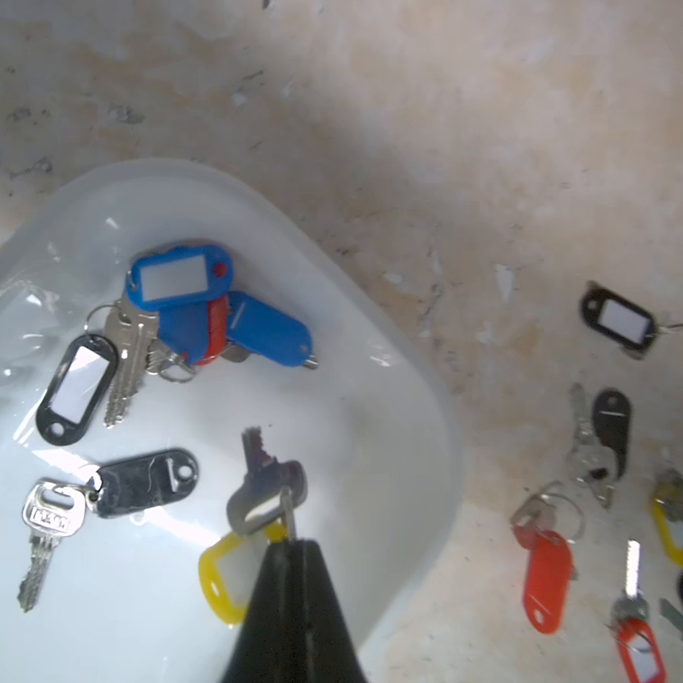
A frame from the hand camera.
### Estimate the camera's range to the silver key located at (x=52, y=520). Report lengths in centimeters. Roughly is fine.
It's 17 cm away.

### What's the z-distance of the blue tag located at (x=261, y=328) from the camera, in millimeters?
It's about 162 mm away.

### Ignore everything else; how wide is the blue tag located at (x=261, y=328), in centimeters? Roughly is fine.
Close to 2 cm.

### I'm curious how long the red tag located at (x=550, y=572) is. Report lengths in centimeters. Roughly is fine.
Around 5 cm long.

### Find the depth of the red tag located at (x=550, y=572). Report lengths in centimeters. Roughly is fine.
About 21 cm.

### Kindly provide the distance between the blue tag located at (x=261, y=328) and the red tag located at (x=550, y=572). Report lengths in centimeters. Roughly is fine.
20 cm

